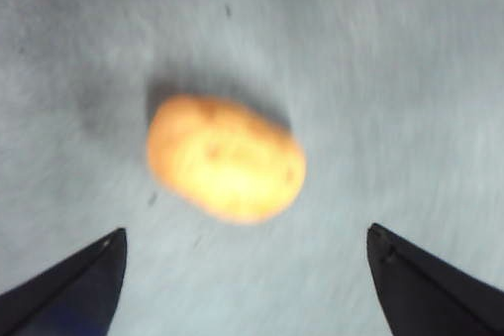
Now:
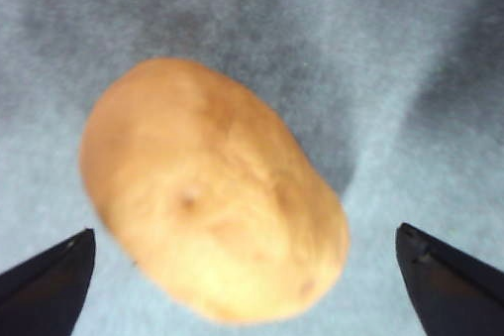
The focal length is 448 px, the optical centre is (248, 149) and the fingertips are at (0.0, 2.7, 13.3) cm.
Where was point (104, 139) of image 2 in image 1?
[159, 146]
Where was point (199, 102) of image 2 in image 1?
[197, 107]
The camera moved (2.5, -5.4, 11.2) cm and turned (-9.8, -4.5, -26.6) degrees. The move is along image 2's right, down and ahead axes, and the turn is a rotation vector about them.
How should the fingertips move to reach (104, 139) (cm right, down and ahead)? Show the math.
Same point in image 1: (159, 146)
Lens distortion: small
Without the rotation = (159, 146) rotated by (9.8, 4.5, 26.6) degrees = (221, 39)
Disparity in x = 221 − 104 = 117 px
Pixels from centre = 221 − 248 = -27 px
Depth = (focal length × move right − pixels from centre × move ahead) ÷ disparity = (448 × 2.5 − (-27) × 11.2) ÷ 117 = (1120 − (-302.4)) ÷ 117 = 1422.4 ÷ 117 = 12.2 cm
Right of the camera = (x − centre x) × depth ÷ focal length = (104 − 248) × 12.2 ÷ 448 = -3.9 cm
Down from the camera = (y − centre y) × depth ÷ focal length = (139 − 149) × 12.2 ÷ 448 = -0.3 cm
Offset = (right, down, depth) − fingertips = (-3.9, -0.3, 12.2) − (0.0, 2.7, 13.3) = (-3.9, -3.0, -1.1) cm
Between the fingers? no
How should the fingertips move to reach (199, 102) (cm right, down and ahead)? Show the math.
Same point in image 1: (197, 107)
Lens distortion: small
Without the rotation = (197, 107) rotated by (9.8, 4.5, 26.6) degrees = (273, 20)
Disparity in y = 20 − 102 = -82 px
Pixels from centre = 20 − 149 = -129 px
Depth = (focal length × move down − pixels from centre × move ahead) ÷ disparity = (448 × (-5.4) − (-129) × 11.2) ÷ (-82) = (-2419.2 − (-1444.8)) ÷ (-82) = -974.4 ÷ (-82) = 11.9 cm
Right of the camera = (x − centre x) × depth ÷ focal length = (199 − 248) × 11.9 ÷ 448 = -1.3 cm
Down from the camera = (y − centre y) × depth ÷ focal length = (102 − 149) × 11.9 ÷ 448 = -1.2 cm
Offset = (right, down, depth) − fingertips = (-1.3, -1.2, 11.9) − (0.0, 2.7, 13.3) = (-1.3, -3.9, -1.4) cm
Between the fingers? no
